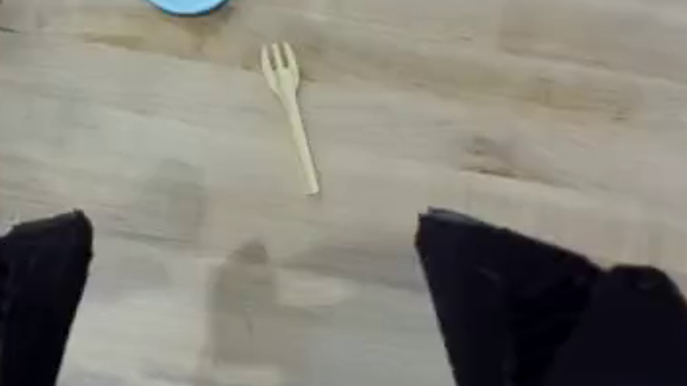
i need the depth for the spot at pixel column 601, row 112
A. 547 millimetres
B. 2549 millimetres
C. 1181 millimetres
A.
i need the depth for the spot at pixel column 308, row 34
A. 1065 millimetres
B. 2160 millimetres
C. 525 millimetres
C.
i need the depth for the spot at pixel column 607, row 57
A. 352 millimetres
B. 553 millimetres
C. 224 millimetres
B.
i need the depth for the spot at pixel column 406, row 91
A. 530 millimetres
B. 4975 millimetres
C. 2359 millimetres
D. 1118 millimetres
A.
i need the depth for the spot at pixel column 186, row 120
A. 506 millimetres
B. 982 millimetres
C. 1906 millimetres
A.
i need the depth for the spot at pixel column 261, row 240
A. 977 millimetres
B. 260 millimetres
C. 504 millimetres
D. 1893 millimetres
C.
